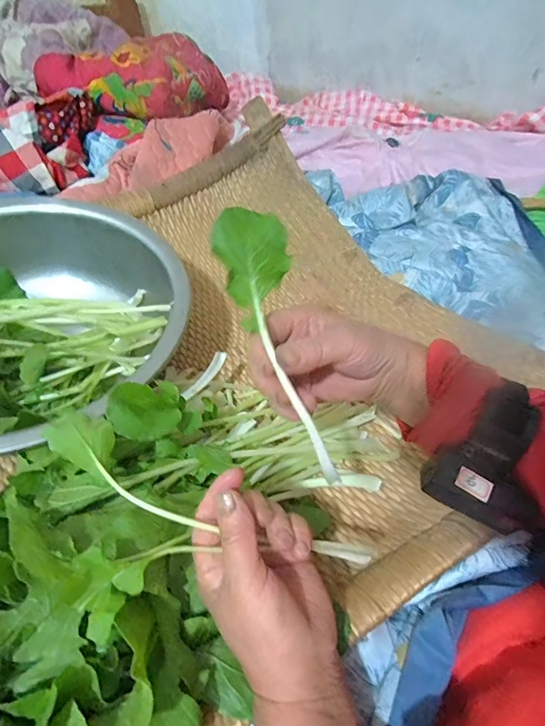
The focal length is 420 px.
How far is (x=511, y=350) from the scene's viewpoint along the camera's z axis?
450 millimetres

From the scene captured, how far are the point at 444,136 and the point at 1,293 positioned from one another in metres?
0.955

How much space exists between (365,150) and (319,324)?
0.804 meters

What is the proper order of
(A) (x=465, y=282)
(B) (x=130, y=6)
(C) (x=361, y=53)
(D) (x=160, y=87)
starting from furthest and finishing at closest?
(B) (x=130, y=6) > (C) (x=361, y=53) > (D) (x=160, y=87) > (A) (x=465, y=282)

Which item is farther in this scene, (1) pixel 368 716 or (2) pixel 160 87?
(2) pixel 160 87

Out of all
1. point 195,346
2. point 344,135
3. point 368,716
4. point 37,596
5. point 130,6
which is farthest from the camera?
point 130,6

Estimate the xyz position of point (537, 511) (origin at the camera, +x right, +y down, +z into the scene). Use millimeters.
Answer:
(180, 100, 284)

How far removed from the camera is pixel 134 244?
49.7 centimetres

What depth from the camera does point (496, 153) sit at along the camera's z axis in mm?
899

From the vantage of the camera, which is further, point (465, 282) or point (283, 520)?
point (465, 282)

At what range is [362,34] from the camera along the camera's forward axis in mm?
1036

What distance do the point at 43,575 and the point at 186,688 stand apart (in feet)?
0.325

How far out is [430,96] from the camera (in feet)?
3.549

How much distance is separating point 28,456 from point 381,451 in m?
0.316

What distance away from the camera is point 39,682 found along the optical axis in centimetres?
24.5

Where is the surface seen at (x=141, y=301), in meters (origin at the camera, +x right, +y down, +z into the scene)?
(-0.162, -0.076, 0.519)

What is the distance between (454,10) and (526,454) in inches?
43.35

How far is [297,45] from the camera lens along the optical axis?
1.153 m

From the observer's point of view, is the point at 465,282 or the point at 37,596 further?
the point at 465,282

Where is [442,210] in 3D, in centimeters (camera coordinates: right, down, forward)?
(32.3, -29.0, 79.7)

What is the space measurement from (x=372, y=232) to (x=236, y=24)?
945 millimetres

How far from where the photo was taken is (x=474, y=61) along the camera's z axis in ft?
3.213

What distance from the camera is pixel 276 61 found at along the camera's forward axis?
1218 mm
